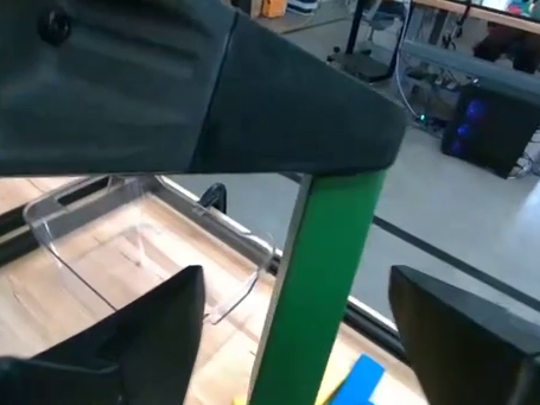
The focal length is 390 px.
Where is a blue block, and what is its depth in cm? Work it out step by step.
Position in the image: (347, 404)
Opposite edges: (340, 387), (367, 404)
Size in the image = sqrt((367 - 340)^2 + (404 - 387)^2) = 32 px
True size ≈ 3.0 cm
Depth = focal length * true size / size in the image = 390 * 3.0 / 32 = 36.6 cm
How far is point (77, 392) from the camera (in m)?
0.047
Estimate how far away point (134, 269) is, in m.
0.509
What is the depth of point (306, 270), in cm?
10.1
